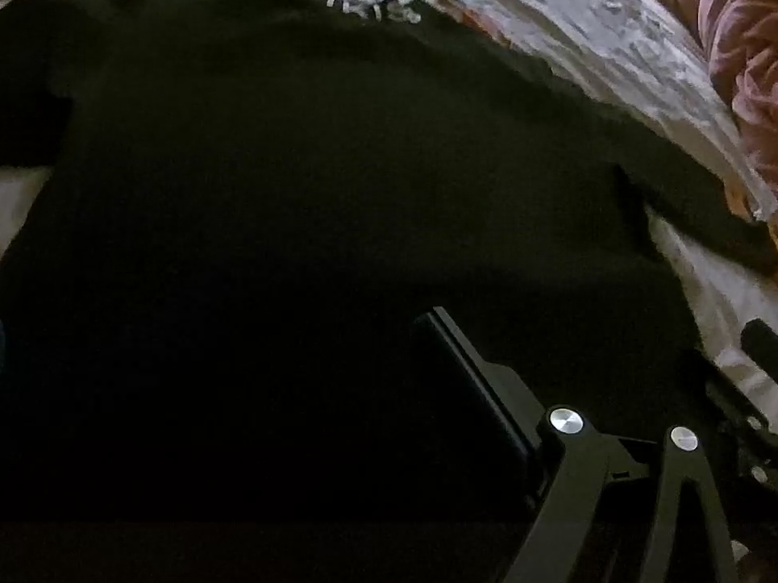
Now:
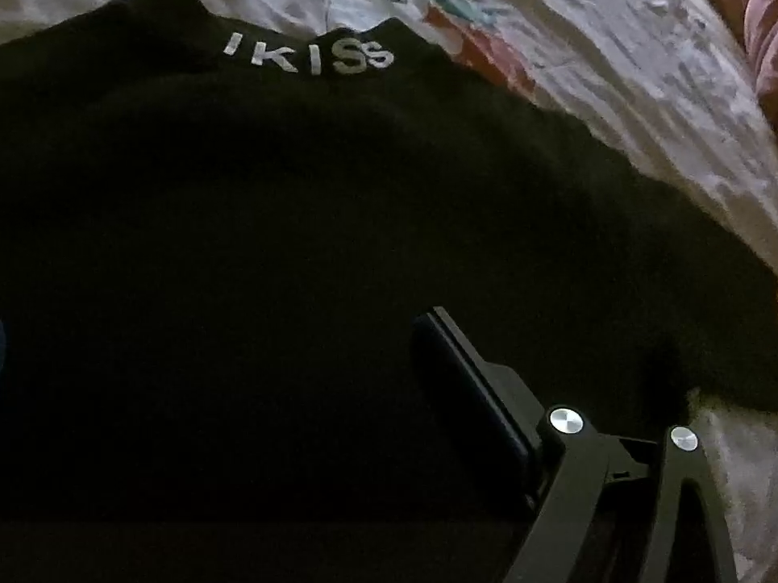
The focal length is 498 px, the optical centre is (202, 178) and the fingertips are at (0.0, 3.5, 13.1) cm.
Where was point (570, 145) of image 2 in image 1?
[537, 73]
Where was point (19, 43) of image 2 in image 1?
out of view
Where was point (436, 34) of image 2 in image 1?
[445, 9]
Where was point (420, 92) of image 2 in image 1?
[438, 34]
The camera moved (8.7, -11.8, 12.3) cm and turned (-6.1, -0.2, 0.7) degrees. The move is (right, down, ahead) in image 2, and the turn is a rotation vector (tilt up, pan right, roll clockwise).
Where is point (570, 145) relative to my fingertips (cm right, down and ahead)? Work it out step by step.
Same point in image 1: (537, 73)
Lens distortion: too large to triangulate
Depth ≈ 22.0 cm
Right of the camera ≈ 20.3 cm
Down from the camera ≈ -1.8 cm
Offset = (right, down, depth) - fingertips = (20.3, -1.8, 22.0) - (0.0, 3.5, 13.1) = (20.3, -5.3, 8.9) cm
Between the fingers? no
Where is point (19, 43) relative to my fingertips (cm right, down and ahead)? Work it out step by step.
Same point in image 1: out of view, so can't triangulate
Depth ≈ 22.5 cm
Right of the camera ≈ -8.9 cm
Down from the camera ≈ -6.6 cm
Offset = (right, down, depth) - fingertips = (-8.9, -6.6, 22.5) - (0.0, 3.5, 13.1) = (-8.9, -10.1, 9.4) cm
Between the fingers? no
